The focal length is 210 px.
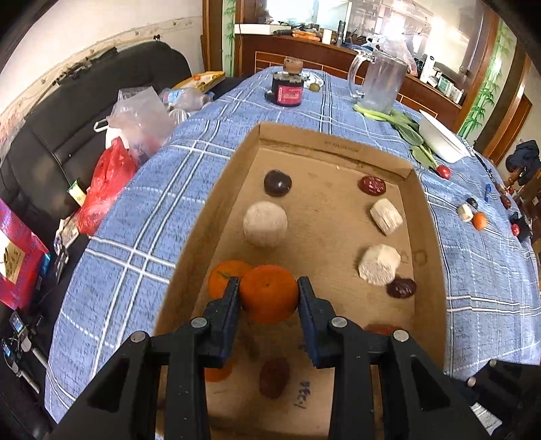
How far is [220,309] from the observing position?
0.285ft

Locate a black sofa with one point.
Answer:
(68, 135)

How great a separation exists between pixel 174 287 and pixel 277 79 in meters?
0.348

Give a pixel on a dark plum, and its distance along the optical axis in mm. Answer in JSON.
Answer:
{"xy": [277, 183], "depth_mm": 194}

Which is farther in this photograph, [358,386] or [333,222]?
[333,222]

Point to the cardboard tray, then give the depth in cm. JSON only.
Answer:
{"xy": [335, 146], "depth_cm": 22.3}

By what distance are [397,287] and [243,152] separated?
0.194 meters

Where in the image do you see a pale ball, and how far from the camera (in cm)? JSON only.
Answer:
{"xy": [264, 223], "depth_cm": 15.5}

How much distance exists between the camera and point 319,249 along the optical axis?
0.177 meters

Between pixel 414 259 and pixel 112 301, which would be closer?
pixel 112 301

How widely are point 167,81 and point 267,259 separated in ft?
3.737

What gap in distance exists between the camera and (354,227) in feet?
0.634

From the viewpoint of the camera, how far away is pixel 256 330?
0.137 meters

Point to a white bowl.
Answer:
(440, 139)

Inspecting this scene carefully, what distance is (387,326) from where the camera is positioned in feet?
0.461

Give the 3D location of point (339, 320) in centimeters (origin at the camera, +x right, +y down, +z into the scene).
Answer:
(2.9, 3.8, 7.7)

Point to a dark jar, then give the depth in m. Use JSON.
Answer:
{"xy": [287, 90], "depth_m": 0.302}

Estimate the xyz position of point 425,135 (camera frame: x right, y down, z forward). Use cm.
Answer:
(31.8, -18.8, 30.4)

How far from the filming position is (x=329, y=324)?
0.075 metres

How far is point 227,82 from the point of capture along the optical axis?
0.900 metres

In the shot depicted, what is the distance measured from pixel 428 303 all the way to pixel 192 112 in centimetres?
93.3

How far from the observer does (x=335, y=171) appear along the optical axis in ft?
0.774

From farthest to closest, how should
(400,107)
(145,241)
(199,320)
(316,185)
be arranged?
(400,107)
(316,185)
(145,241)
(199,320)
